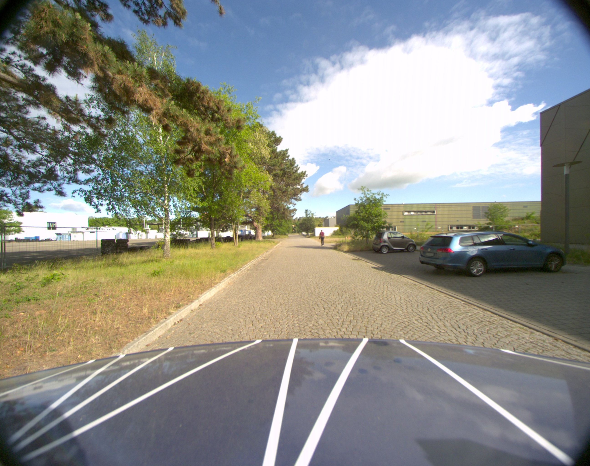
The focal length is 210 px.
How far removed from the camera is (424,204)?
69.4m

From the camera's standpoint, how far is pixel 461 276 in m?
7.43

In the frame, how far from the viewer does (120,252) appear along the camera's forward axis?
12836 mm

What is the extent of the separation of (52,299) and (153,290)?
1719mm

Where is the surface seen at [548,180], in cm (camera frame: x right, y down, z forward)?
(1866, -404, 1533)

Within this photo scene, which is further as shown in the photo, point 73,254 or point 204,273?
point 73,254

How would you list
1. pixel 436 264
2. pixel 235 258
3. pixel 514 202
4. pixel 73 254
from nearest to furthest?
1. pixel 436 264
2. pixel 235 258
3. pixel 73 254
4. pixel 514 202

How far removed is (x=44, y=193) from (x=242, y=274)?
24.9 feet

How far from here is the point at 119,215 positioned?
10197 mm

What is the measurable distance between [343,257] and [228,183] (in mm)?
9297

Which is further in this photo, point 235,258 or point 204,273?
point 235,258

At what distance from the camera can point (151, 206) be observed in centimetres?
1066

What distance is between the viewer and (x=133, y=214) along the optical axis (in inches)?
402

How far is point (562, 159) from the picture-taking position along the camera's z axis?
47.4 feet

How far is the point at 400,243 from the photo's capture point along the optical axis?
46.6 feet

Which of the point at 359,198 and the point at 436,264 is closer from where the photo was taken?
the point at 436,264

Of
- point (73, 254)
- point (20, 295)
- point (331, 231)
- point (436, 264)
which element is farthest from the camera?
point (331, 231)

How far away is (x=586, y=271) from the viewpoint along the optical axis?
7238mm

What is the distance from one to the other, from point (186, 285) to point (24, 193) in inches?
287

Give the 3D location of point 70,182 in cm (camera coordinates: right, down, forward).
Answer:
(-789, -183, 723)

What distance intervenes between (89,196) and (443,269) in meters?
14.0

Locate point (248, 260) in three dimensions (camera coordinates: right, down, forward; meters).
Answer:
(-2.62, 1.38, 11.32)

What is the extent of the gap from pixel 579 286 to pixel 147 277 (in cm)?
1223
